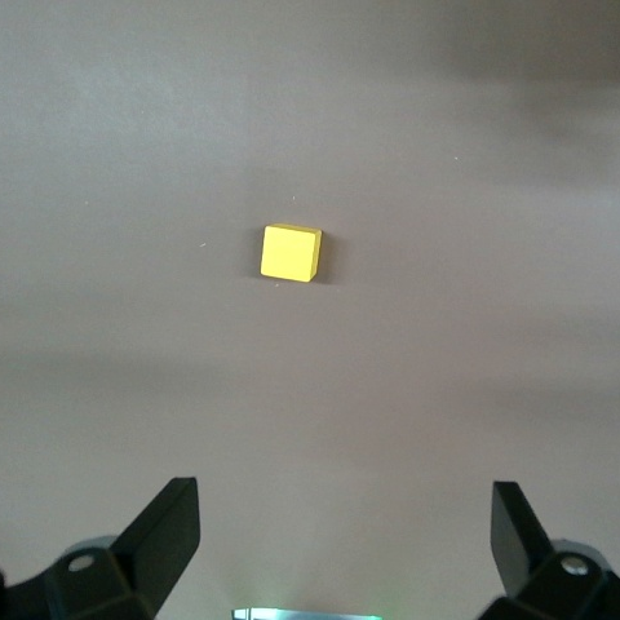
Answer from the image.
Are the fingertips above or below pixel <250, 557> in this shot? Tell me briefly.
In the shot, the fingertips are above pixel <250, 557>.

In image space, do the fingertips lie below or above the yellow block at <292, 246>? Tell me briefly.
In the 2D image, the fingertips are below the yellow block at <292, 246>.

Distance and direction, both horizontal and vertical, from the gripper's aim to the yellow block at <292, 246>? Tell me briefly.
Correction is 75mm left and 86mm up.

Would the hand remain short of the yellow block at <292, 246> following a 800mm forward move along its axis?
No

